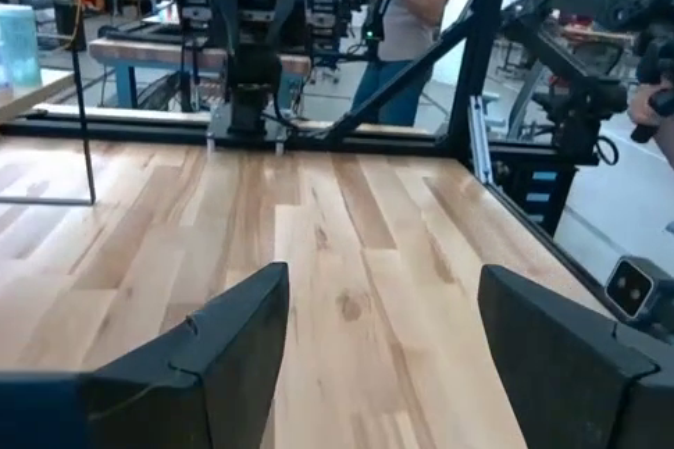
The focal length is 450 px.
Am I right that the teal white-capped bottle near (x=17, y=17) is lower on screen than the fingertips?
no

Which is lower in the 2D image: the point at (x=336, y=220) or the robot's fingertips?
the robot's fingertips

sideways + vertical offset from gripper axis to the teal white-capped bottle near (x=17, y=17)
left 0.276 m, then up 0.077 m

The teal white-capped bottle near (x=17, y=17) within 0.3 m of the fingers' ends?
no

